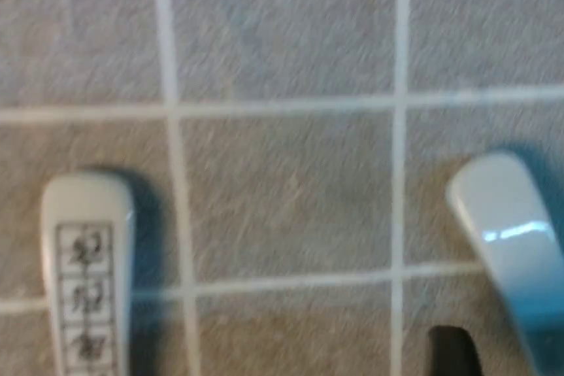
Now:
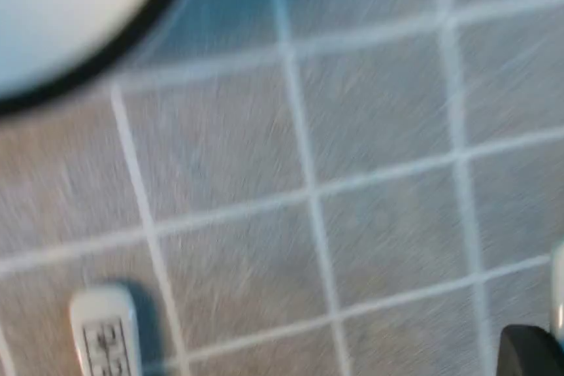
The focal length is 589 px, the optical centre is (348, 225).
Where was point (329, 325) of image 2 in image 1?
[387, 283]
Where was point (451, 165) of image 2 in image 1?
out of view
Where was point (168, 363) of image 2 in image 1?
[168, 293]
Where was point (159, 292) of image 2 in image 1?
[171, 196]
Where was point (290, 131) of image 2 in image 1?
[392, 6]
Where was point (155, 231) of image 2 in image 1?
[180, 112]
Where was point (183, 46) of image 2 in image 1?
out of view
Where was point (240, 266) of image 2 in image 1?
[284, 183]
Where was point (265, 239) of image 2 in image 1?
[326, 152]
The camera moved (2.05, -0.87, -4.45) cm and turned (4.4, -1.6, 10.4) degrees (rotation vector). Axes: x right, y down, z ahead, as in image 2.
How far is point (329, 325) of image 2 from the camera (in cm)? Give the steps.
Match in image 1: (387, 283)
Lens distortion: small
Corrected for the turn = (387, 283) rotated by (-4.4, 1.6, -10.4) degrees = (418, 319)
Parallax in x = 418 − 329 = 89 px
Pixels from centre = 418 − 348 = 70 px
Depth = (focal length × move right − pixels from centre × move ahead) / parallax = (589 × 2.05 − 70 × (-4.45)) / 89 = (1207.45 − (-311.5)) / 89 = 1518.95 / 89 = 17.1 cm
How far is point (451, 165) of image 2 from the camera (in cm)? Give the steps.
Match in image 1: out of view, so can't triangulate
Depth ≈ 17.2 cm
